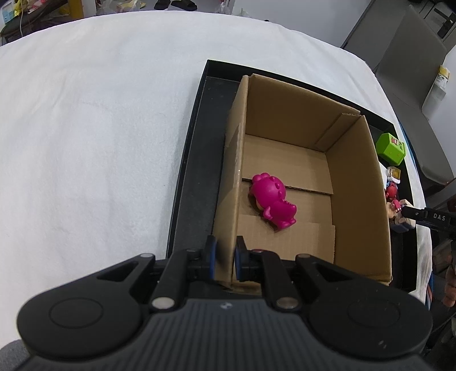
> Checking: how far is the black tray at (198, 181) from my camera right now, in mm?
236 mm
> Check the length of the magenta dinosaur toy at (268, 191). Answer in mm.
60 mm
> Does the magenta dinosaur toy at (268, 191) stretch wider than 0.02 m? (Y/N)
Y
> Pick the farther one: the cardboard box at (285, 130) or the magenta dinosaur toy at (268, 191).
The cardboard box
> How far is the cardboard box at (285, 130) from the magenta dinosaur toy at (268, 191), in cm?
9.3 cm
